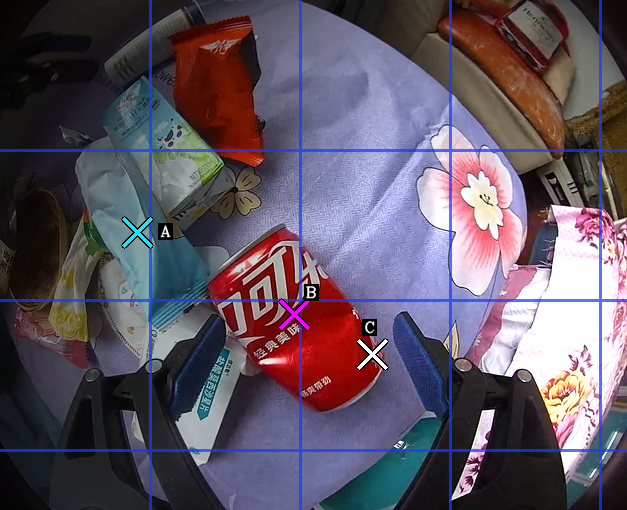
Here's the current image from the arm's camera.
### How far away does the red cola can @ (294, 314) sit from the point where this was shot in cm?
10.5 cm

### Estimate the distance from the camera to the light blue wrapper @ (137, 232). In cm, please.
9.6 cm

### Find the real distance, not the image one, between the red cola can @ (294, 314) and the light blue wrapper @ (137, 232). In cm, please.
8.6 cm

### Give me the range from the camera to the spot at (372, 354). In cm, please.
11.0 cm

